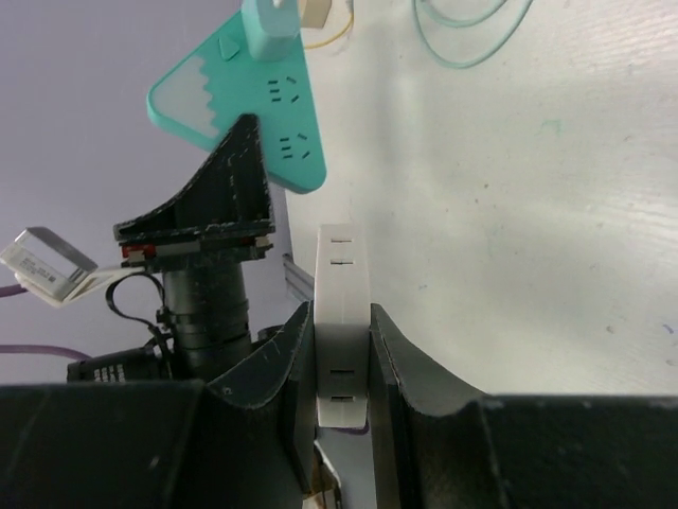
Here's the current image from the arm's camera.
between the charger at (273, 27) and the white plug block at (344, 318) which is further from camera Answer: I think the charger.
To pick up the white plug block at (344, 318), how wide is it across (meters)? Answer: I'd say 0.015 meters.
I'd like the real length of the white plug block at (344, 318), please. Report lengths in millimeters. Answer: Looks like 68 millimeters.
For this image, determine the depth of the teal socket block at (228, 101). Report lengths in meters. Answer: Somewhere near 0.286 meters.
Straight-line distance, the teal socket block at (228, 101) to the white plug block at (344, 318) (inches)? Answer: Estimated: 8.9 inches.
